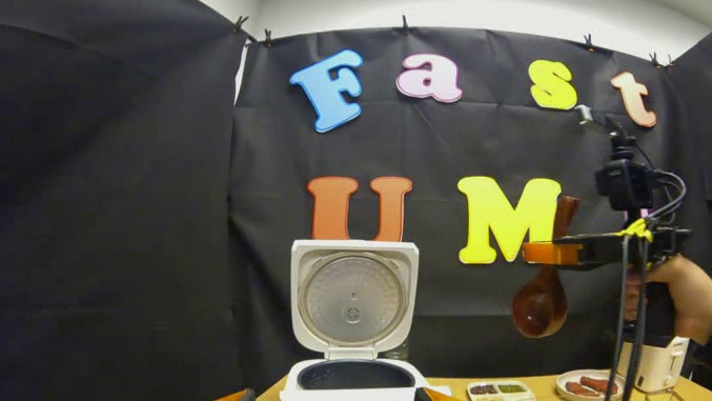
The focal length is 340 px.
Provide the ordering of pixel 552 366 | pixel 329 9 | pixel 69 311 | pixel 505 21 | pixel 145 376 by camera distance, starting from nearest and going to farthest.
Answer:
pixel 69 311
pixel 145 376
pixel 552 366
pixel 505 21
pixel 329 9

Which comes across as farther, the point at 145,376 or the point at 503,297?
the point at 503,297

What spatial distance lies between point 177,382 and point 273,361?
32.8cm

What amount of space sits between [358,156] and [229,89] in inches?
20.42

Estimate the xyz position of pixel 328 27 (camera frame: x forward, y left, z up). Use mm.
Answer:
(1213, 105, 814)

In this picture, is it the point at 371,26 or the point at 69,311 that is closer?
the point at 69,311

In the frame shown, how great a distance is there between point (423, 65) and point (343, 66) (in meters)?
0.280

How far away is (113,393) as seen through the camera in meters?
0.508

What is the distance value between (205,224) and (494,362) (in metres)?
0.959

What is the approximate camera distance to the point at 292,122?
3.633 ft

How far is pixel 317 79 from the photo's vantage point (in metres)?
1.133

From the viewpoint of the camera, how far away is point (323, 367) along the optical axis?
0.505m

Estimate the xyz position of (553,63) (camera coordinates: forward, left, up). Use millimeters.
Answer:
(963, -695, 590)

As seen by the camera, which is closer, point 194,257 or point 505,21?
point 194,257

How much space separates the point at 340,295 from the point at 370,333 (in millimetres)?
103

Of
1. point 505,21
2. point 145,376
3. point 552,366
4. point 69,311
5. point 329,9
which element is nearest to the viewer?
point 69,311

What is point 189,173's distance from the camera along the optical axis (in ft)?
2.857

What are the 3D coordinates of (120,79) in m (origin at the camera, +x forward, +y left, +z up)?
(0.657, 0.590, 0.386)

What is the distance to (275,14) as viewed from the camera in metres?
1.298

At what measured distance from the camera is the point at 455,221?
93.8 centimetres

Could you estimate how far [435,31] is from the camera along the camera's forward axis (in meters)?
1.102

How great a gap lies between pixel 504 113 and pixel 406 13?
63.7 centimetres

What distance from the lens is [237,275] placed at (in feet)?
3.188
